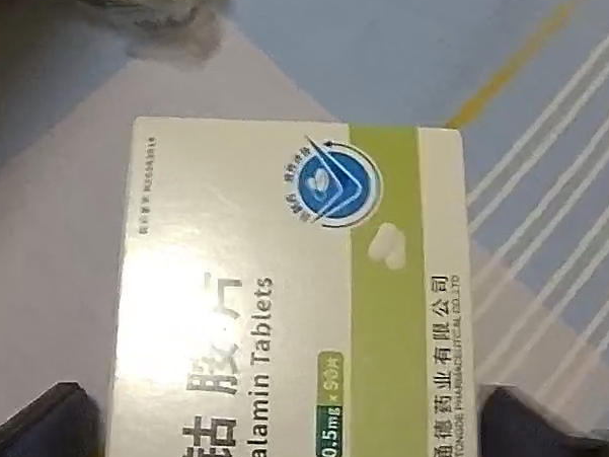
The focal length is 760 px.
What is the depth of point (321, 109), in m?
0.175
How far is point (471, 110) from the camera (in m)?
0.178
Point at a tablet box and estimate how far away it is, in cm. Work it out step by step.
Location: (283, 336)
Endpoints: (114, 361), (473, 370)
Span in pixels = √((473 - 114)² + (370 - 361)²) = 359 px
Real span ≈ 6.3 cm
Depth = focal length · real span / span in pixels = 760 · 6.3 / 359 = 13.3 cm
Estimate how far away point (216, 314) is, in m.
0.132
